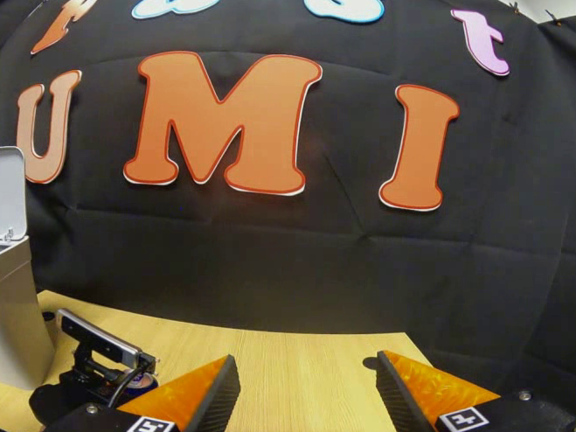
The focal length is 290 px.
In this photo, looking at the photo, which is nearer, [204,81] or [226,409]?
[226,409]

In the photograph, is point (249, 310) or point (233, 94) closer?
point (233, 94)

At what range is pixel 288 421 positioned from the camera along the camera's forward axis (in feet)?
1.218

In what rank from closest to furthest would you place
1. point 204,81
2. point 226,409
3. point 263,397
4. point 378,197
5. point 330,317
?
point 226,409, point 263,397, point 204,81, point 378,197, point 330,317

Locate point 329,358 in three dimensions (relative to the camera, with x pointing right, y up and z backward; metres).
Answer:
(0.098, -0.389, -0.590)

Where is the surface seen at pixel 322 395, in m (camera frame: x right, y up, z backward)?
(0.067, -0.408, -0.454)

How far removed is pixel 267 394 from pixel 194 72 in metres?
0.761

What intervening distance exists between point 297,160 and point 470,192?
1.516 ft

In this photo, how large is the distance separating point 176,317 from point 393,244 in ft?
1.924

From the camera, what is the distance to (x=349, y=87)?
542 millimetres

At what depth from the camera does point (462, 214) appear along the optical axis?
2.073 feet

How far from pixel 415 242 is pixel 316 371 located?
422mm

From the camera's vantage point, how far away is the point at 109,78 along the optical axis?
480 mm

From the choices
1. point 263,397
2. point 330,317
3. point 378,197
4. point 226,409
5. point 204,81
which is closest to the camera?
point 226,409

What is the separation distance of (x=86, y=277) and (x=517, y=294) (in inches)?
52.57

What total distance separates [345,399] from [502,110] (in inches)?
36.44

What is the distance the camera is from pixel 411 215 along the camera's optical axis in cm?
62.0

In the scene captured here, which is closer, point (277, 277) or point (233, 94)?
point (233, 94)

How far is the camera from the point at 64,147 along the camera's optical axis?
19.27 inches

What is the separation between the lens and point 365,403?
0.431 m

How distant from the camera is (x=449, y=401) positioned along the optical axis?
0.072 metres

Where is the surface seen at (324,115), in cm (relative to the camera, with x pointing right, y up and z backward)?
(7.5, 23.8, -55.0)

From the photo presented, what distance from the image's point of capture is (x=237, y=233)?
0.594 m
